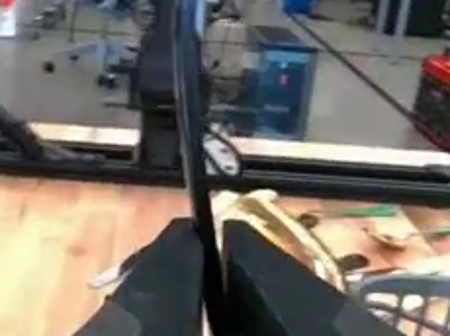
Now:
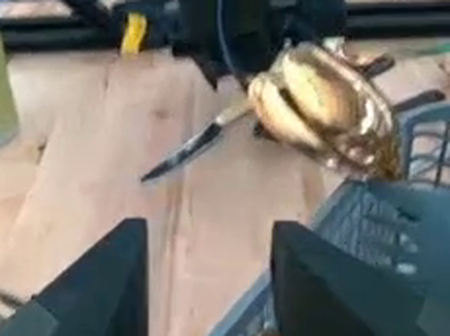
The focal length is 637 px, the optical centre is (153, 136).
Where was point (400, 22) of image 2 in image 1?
[325, 182]
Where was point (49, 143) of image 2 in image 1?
out of view
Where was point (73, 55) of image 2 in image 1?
out of view
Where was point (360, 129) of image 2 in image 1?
hidden
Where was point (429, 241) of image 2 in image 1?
out of view
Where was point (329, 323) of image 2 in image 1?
on the gripper
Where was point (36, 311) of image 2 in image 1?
on the gripper
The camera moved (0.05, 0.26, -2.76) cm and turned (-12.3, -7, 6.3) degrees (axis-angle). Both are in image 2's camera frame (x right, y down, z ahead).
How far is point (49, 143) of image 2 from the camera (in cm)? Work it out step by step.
In image 1: out of view, so can't triangulate
Estimated depth ≈ 57.3 cm
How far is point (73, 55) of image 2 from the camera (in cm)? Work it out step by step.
In image 1: out of view, so can't triangulate
Estimated depth ≈ 73.3 cm
